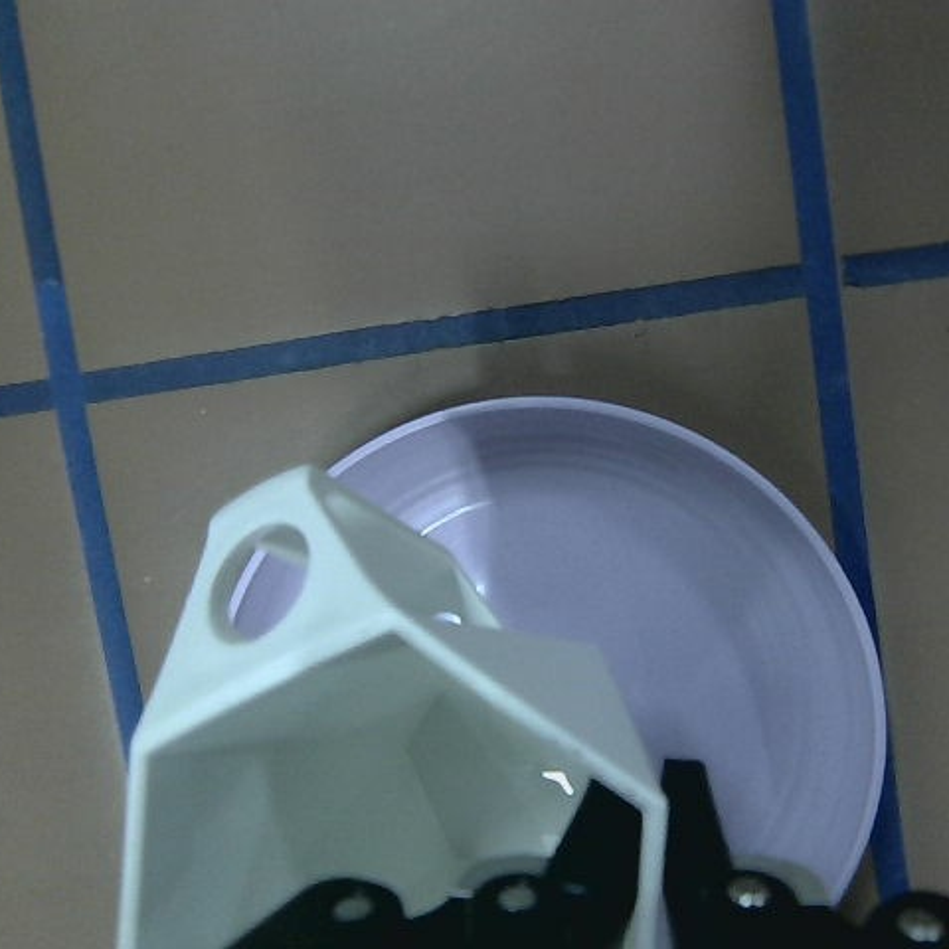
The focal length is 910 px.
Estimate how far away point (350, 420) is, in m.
0.286
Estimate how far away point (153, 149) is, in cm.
28.0
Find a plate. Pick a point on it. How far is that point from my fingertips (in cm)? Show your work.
Where the fingertips would meet: pixel (647, 806), depth ~ 16.0 cm
Plate: pixel (607, 528), depth ~ 27.5 cm
Forward = object depth - fingertip depth = 27.5 - 16.0 = 11.5 cm
Right of the fingertips ~ -0.3 cm
Down from the fingertips ~ -4.2 cm
Straight-line distance = sqrt(forward**2 + right**2 + down**2) = sqrt(11.5**2 + (-0.3)**2 + (-4.2)**2) = 12.2 cm
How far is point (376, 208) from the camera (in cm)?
27.8
